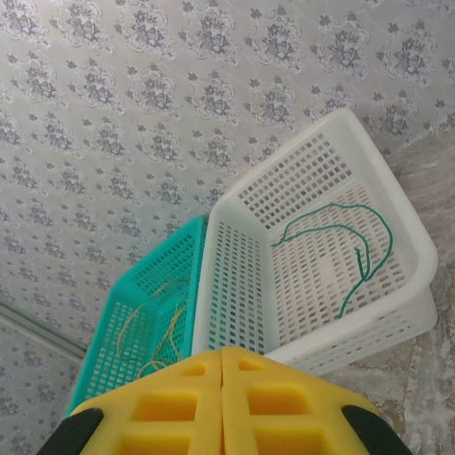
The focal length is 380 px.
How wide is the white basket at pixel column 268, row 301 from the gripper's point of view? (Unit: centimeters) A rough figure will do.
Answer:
~26 centimeters.
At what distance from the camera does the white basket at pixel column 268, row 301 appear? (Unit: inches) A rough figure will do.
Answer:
~21 inches.
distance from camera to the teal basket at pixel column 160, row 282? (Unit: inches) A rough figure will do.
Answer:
~29 inches.
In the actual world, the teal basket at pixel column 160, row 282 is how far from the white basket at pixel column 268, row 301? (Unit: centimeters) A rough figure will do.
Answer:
~27 centimeters.
